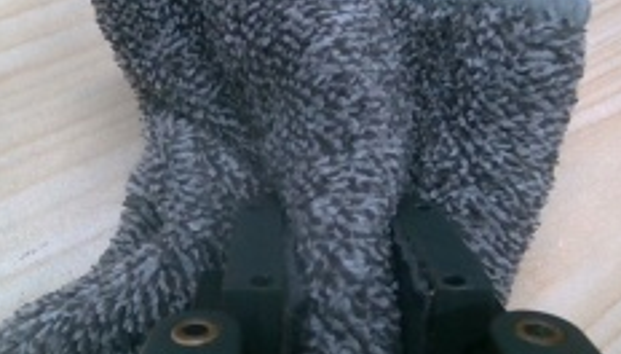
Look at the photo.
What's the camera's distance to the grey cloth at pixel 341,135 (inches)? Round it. 4 in.
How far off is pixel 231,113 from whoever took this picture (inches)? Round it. 4 in.
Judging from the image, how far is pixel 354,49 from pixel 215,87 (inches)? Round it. 1 in.
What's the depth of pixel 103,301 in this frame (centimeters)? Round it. 9 cm.
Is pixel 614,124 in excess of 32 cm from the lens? No.
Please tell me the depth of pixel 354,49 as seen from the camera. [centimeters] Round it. 9 cm.
